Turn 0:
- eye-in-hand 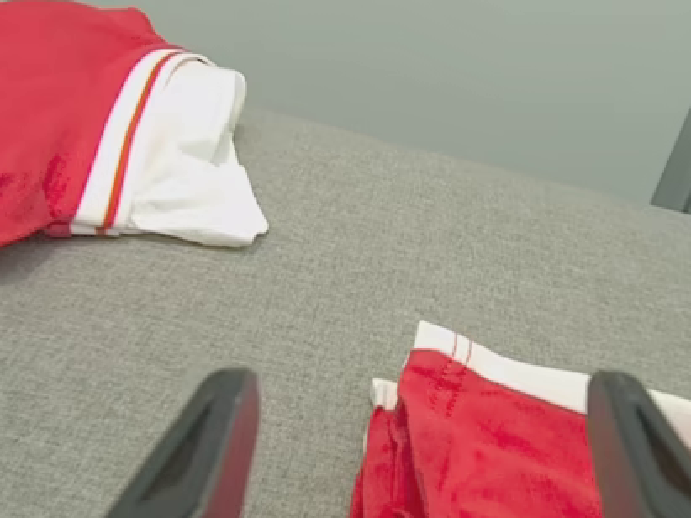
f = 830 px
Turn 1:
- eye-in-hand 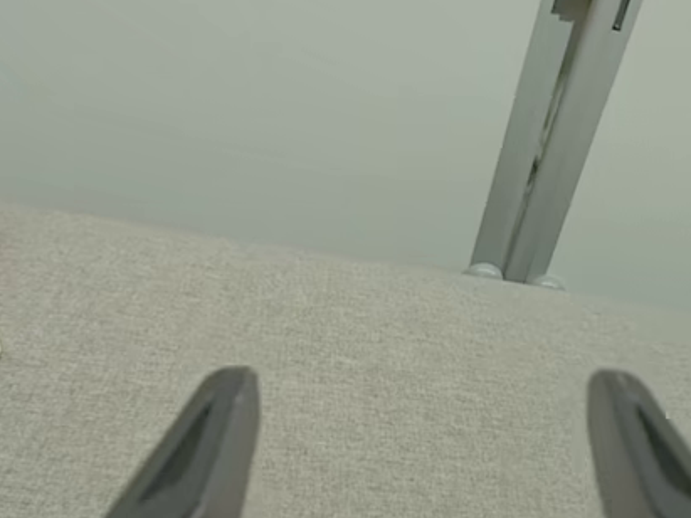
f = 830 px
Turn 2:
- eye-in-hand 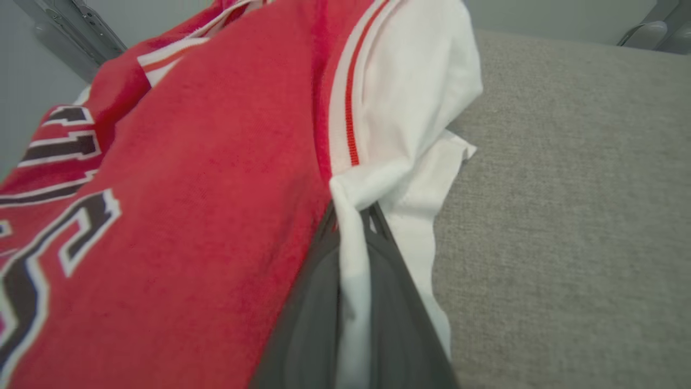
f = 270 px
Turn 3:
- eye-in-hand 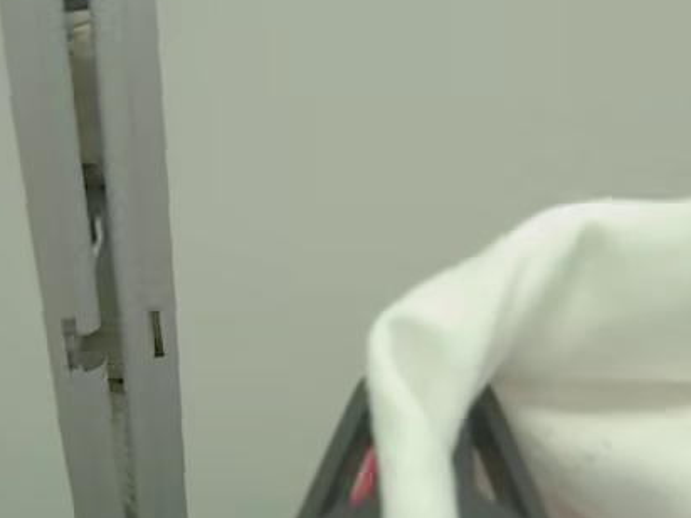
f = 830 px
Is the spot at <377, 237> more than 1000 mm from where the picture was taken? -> no
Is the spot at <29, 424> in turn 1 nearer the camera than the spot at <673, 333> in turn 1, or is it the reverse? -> spot at <29, 424> in turn 1
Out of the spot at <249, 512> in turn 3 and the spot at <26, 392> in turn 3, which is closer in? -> spot at <26, 392> in turn 3
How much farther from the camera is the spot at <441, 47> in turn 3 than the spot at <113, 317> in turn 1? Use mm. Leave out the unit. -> 250
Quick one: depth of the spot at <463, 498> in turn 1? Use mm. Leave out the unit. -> 268
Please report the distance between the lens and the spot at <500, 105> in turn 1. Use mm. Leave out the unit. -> 698
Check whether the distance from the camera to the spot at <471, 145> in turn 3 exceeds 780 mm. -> no
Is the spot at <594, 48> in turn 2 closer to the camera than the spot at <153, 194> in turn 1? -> yes
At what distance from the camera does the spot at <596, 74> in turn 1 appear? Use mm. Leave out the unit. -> 689
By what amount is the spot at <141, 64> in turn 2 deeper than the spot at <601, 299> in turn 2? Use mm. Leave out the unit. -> 41
